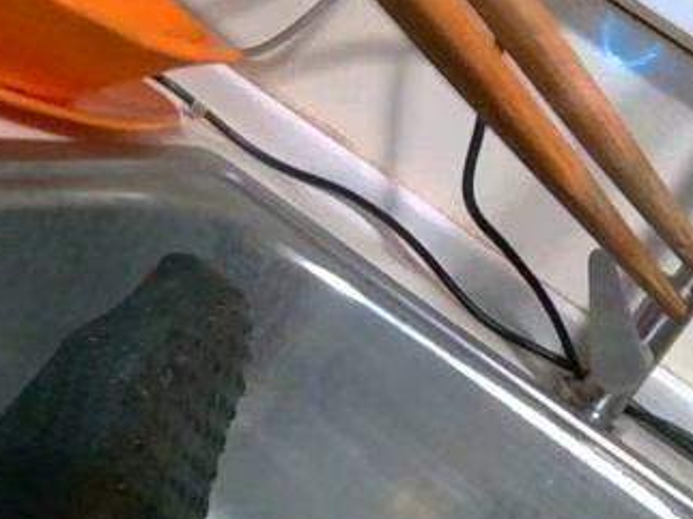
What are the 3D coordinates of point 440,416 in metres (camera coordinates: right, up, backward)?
(0.048, -0.079, -0.435)

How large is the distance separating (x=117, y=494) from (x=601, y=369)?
38.7cm

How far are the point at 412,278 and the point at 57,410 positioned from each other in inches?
17.27

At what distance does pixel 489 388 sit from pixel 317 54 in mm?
249

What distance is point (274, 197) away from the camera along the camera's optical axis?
0.479 metres

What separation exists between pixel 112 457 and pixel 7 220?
26.9cm

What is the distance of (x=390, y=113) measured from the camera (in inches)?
21.40

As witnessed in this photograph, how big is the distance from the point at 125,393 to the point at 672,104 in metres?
0.478

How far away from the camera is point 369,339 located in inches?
17.29

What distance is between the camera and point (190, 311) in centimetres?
8.8

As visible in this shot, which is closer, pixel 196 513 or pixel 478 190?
pixel 196 513

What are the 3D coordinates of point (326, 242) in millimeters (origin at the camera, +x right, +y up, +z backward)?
(-11, 10, -467)

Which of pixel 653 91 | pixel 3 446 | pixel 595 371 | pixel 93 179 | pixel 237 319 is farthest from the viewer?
pixel 653 91

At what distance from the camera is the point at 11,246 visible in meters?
0.324

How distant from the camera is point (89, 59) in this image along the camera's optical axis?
35.8 centimetres

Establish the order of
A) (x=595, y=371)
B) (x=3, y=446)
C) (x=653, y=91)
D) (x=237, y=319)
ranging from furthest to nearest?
1. (x=653, y=91)
2. (x=595, y=371)
3. (x=237, y=319)
4. (x=3, y=446)

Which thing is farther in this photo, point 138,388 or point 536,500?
point 536,500

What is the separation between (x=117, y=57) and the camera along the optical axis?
35.8cm

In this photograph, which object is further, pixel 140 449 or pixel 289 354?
pixel 289 354

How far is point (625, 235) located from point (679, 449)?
41.6 cm

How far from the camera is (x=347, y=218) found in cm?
52.8

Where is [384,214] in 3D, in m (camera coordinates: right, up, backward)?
(0.023, 0.028, -0.524)

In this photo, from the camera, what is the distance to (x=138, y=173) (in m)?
0.401
